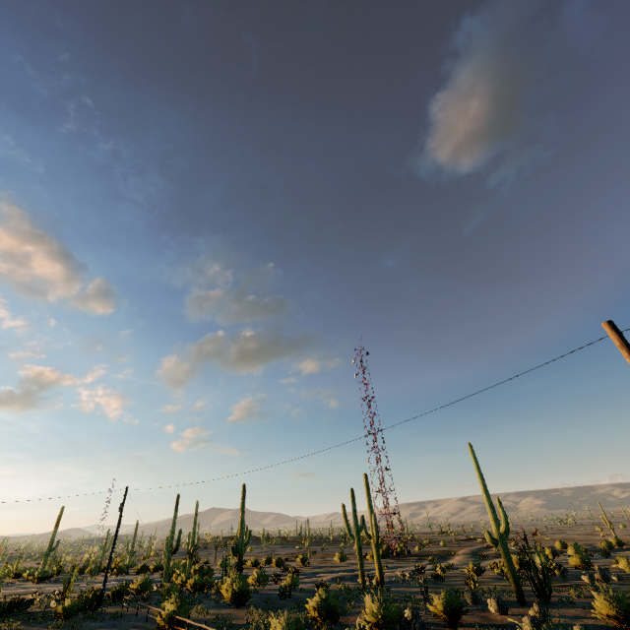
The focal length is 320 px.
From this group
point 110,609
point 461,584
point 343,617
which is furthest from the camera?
point 461,584

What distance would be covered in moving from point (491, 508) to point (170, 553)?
33.4 m

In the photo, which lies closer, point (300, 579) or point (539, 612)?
point (539, 612)

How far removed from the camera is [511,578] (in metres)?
22.4

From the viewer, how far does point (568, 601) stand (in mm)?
21578

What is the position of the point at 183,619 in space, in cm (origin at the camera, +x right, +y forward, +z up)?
(-742, 1780, -1721)

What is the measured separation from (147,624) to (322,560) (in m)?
66.8

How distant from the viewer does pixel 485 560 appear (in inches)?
2367

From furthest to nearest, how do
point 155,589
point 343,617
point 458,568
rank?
point 458,568 → point 155,589 → point 343,617

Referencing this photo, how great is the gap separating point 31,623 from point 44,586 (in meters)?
34.4

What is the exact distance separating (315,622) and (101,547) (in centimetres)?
7129

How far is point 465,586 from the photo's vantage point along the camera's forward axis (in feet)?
96.7

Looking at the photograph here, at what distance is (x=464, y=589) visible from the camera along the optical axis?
2847 centimetres

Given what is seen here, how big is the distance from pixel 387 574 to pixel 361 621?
27.6m

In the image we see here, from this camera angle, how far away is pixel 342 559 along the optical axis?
205 ft

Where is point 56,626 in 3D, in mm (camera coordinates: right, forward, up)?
(-17201, 20969, -20739)

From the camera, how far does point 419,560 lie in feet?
207

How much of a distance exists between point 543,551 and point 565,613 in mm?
40771

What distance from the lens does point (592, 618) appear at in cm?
1802

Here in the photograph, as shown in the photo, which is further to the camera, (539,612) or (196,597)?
(196,597)

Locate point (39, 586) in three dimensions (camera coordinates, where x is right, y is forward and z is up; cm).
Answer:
(-3977, 4553, -3920)

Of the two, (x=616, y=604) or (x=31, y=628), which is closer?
(x=616, y=604)

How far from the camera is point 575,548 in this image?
54.2 metres
